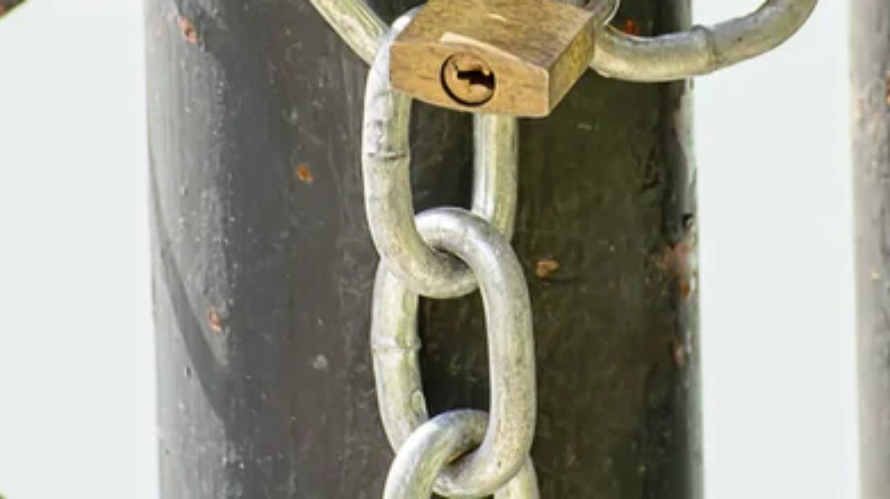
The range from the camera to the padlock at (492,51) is 52cm.
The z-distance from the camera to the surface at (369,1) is 56cm.
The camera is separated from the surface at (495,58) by 52cm.
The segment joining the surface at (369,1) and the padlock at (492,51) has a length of 5cm.
